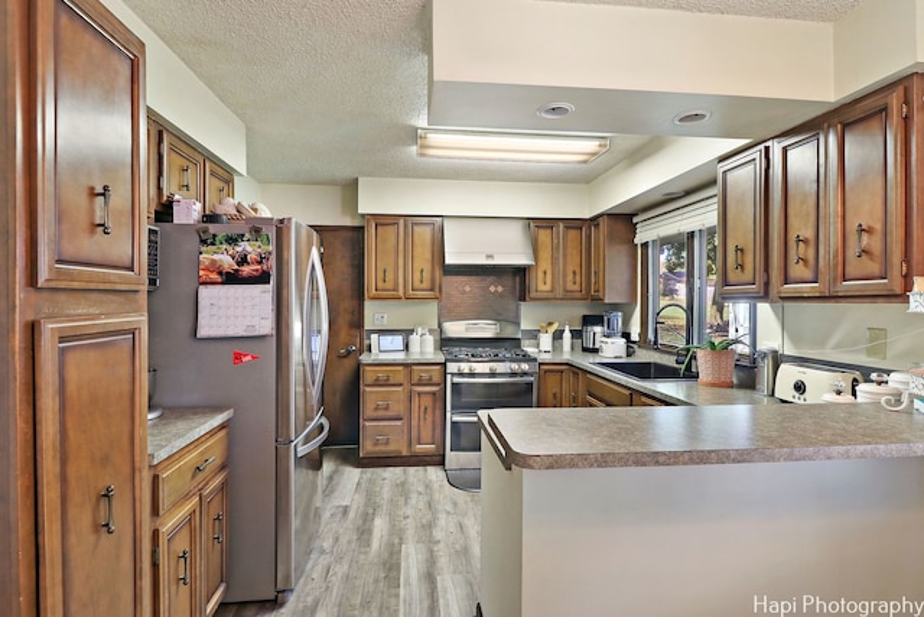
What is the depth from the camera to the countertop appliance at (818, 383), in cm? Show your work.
Opposite edges: (776, 373), (859, 383)
Physical size parallel to the image plane ≈ 35.5 cm
Apparent size = √((859 - 776)² + (383 - 373)²) = 84 px
Focal length ≈ 480 px
Depth = focal length × physical size / apparent size = 480 × 35.5 / 84 = 202.9 cm
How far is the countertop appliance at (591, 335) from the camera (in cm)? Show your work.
Opposite edges: (592, 314), (591, 352)
Physical size parallel to the image plane ≈ 34.8 cm
Apparent size = √((592 - 591)² + (352 - 314)²) = 38 px
Depth = focal length × physical size / apparent size = 480 × 34.8 / 38 = 439.6 cm
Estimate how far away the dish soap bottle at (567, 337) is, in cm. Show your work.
Opposite edges: (567, 323), (567, 354)
Physical size parallel to the image plane ≈ 28.1 cm
Apparent size = 354 - 323 = 31 px
Depth = focal length × physical size / apparent size = 480 × 28.1 / 31 = 435.1 cm
